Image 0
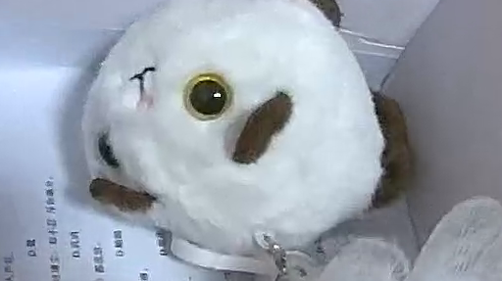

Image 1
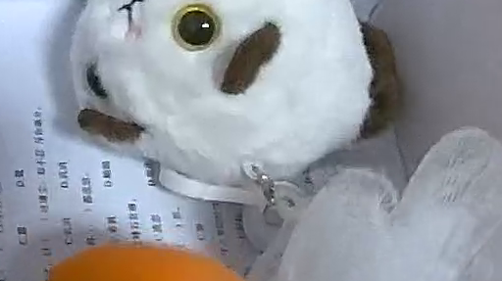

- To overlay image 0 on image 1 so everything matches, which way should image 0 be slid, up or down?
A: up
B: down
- A
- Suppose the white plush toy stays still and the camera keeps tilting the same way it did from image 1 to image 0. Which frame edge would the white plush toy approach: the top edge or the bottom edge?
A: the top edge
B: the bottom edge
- B
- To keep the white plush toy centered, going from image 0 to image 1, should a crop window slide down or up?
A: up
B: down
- A
